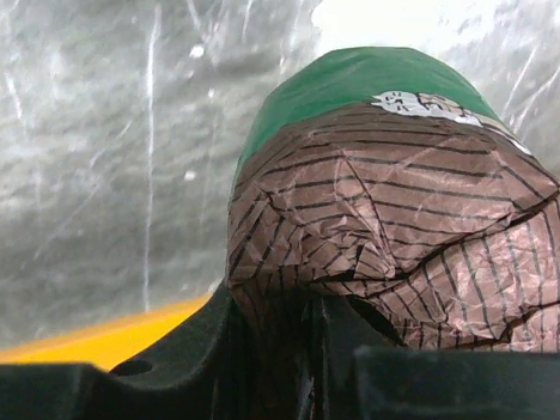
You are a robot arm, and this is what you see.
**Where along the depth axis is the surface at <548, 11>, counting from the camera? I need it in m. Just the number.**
0.302

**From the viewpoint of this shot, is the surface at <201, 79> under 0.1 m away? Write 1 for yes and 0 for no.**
0

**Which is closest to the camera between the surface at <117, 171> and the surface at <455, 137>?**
surface at <455, 137>

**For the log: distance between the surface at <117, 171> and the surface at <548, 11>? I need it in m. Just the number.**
0.310

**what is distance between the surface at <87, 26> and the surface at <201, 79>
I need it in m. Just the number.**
0.068

